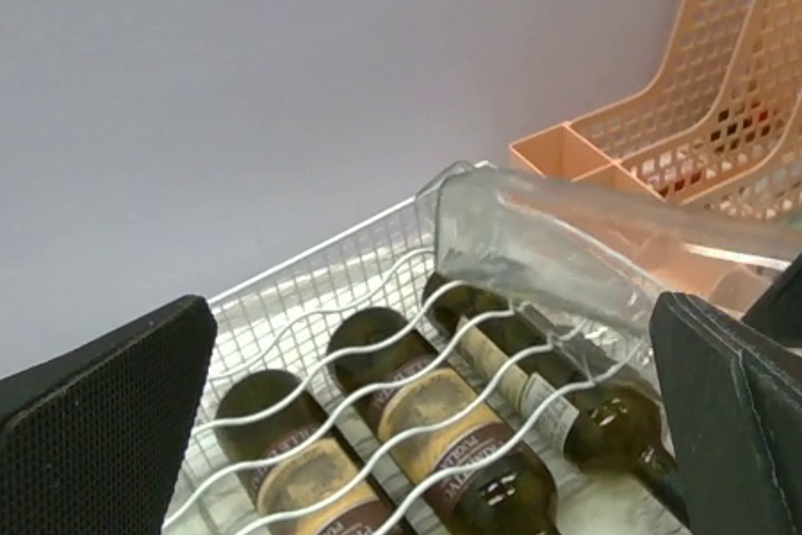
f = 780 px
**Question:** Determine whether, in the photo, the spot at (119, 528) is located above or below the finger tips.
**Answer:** below

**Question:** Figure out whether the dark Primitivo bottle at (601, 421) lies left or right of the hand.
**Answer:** right

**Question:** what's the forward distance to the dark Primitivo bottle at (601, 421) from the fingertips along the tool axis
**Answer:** about 5.4 inches

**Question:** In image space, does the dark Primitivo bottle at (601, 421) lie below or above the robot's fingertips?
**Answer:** below

